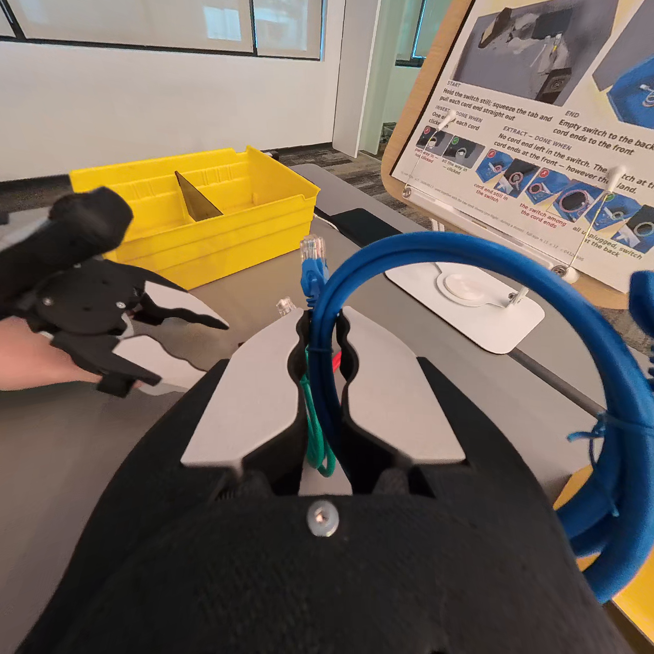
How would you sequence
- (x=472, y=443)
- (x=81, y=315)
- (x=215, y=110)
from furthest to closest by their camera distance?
(x=215, y=110), (x=81, y=315), (x=472, y=443)

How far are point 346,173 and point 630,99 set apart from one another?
2933 millimetres

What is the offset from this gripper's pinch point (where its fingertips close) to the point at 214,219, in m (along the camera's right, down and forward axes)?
(-0.137, -0.125, 0.192)

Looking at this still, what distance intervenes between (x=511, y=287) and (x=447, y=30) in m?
0.364

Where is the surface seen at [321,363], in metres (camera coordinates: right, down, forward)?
(-0.003, 0.017, 0.126)

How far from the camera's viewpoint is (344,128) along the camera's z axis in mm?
3098

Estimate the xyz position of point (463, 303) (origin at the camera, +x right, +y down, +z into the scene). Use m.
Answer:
(0.210, -0.036, 0.422)

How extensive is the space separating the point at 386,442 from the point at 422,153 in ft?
1.260

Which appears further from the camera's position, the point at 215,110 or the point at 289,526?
the point at 215,110

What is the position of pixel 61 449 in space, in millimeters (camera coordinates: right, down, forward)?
(-236, 109, 245)

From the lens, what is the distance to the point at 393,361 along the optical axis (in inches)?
3.71

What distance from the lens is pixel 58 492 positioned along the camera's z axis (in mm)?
224

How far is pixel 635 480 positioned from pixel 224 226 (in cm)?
39.0

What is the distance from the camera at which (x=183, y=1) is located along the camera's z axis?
76.60 inches

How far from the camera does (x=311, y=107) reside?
114.75 inches

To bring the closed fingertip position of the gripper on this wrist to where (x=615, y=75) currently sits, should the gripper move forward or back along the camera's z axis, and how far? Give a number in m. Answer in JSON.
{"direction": "forward", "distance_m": 0.084}

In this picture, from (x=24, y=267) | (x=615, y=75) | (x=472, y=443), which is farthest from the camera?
(x=615, y=75)

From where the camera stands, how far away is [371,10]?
237.8cm

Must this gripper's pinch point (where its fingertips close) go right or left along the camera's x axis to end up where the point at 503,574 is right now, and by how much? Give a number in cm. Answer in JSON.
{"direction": "right", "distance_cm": 3.0}

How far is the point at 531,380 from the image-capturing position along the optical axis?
0.348 m

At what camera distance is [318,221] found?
1.848 feet

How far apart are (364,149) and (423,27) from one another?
1.531 metres

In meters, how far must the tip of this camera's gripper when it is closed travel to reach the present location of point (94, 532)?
0.112

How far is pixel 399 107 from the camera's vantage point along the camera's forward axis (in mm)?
3517

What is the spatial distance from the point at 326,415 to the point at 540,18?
40.4cm

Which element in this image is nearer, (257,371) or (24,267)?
(257,371)

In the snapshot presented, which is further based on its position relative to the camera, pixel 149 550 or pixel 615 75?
pixel 615 75
